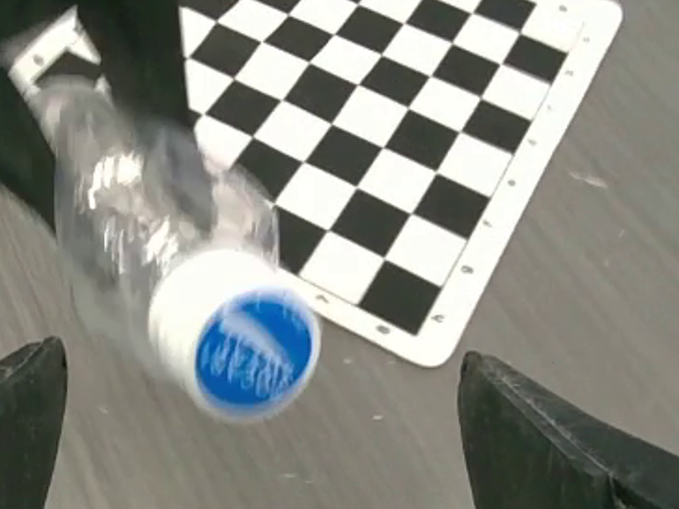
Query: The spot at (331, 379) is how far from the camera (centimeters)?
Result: 42.6cm from the camera.
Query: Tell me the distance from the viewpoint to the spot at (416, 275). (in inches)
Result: Roughly 18.3in.
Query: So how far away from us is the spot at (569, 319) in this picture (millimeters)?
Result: The camera is 461mm from the spot at (569, 319).
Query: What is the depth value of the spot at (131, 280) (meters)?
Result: The camera is 0.170m from the spot at (131, 280).
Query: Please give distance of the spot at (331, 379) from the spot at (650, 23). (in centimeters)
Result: About 37.1cm, straight-line.
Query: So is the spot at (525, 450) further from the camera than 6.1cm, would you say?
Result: yes
